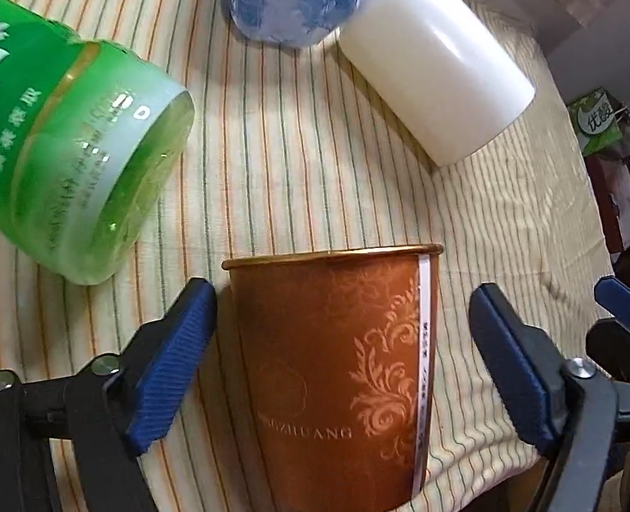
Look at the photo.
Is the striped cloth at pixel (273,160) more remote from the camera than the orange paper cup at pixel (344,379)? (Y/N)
Y

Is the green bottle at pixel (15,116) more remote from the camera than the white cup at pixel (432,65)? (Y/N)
N

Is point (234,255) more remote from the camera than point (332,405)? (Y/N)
Y

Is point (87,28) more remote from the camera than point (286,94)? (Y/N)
N

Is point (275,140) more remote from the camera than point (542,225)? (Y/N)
N

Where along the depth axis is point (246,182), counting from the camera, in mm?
161 millimetres

